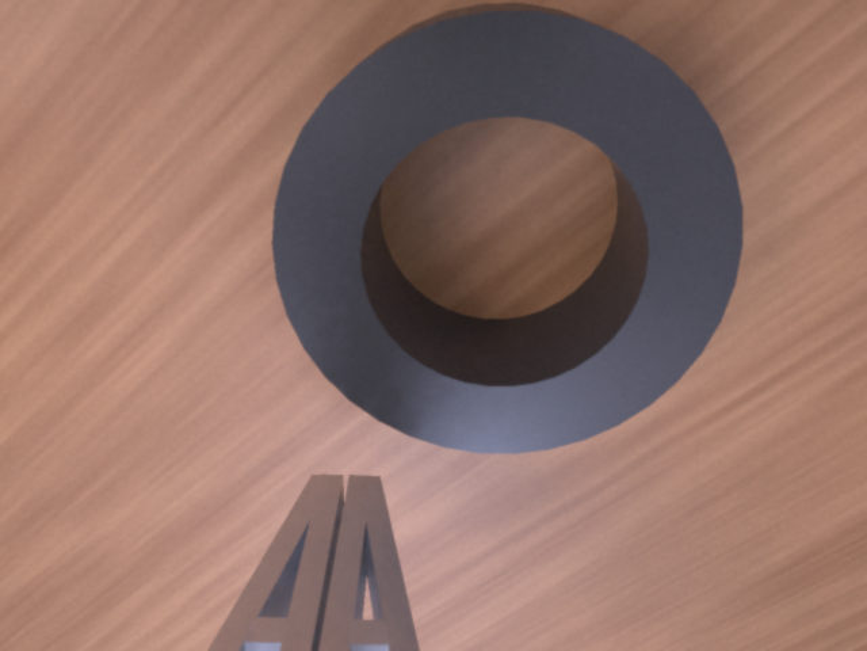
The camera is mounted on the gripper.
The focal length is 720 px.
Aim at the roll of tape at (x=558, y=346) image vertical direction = Up
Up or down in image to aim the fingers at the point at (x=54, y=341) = Up
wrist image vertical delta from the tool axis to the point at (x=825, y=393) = 10 millimetres up
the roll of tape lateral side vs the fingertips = Right
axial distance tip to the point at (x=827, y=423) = 12 millimetres
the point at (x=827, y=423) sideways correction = 72 millimetres to the right
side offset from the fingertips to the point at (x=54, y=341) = 46 millimetres to the left
